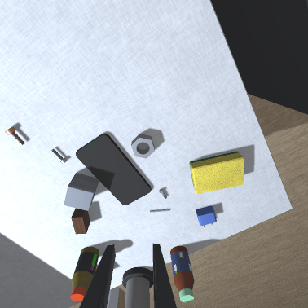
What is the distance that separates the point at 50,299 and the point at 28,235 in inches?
11.20

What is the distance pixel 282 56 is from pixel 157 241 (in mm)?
720

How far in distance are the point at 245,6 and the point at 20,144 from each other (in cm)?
84.2

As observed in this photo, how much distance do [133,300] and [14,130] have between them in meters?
0.47

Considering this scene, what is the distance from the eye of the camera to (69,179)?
15.57 inches

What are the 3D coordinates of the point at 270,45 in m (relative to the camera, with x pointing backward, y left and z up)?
(-0.681, -0.413, 0.385)

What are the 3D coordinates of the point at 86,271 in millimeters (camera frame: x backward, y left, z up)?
(-432, 155, -269)

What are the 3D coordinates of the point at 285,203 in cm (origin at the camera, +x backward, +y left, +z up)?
(-44.9, -31.3, -11.8)

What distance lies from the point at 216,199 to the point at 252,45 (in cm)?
70.4

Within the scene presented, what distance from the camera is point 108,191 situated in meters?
0.41

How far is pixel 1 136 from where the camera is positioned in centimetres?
35.0

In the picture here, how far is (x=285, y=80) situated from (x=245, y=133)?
0.52 meters

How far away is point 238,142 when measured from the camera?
14.69 inches

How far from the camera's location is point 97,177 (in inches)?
15.26

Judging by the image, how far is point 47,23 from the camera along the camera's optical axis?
0.28 meters

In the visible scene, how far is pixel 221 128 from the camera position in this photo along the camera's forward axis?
14.13 inches

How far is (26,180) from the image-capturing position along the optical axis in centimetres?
39.3

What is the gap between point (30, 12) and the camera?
272 mm
